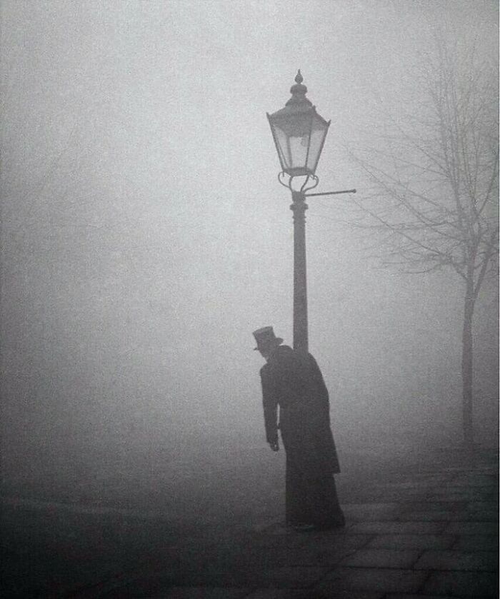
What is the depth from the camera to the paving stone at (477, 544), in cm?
406.6
